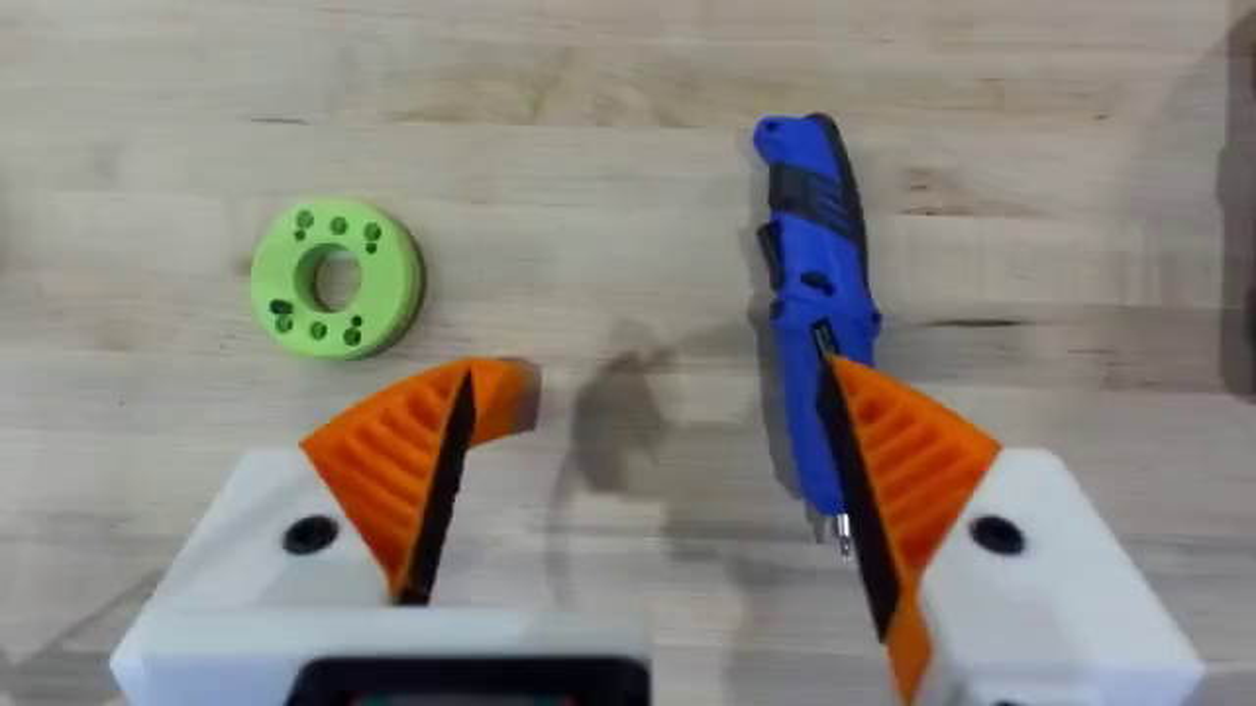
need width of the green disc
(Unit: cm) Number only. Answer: 9.1
